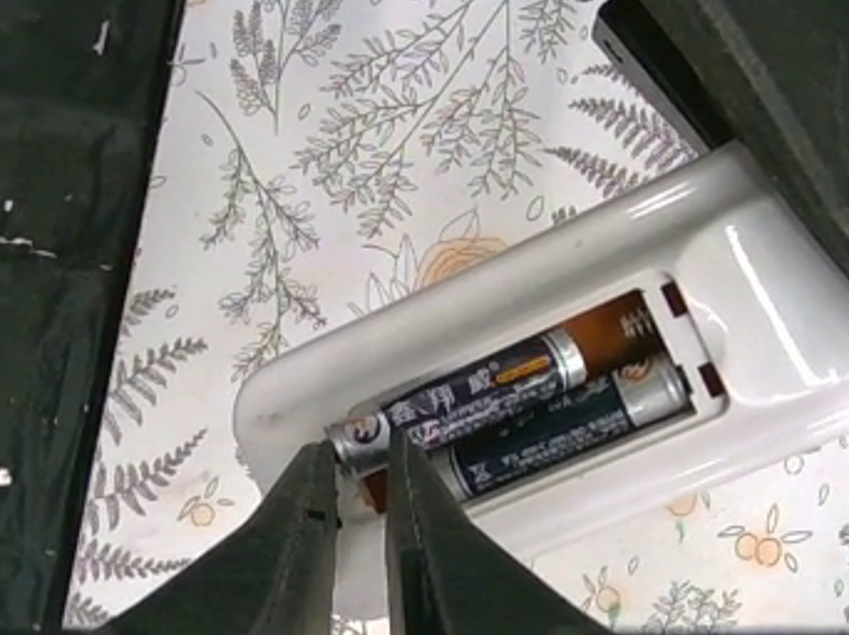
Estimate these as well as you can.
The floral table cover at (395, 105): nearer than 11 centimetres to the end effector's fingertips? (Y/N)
N
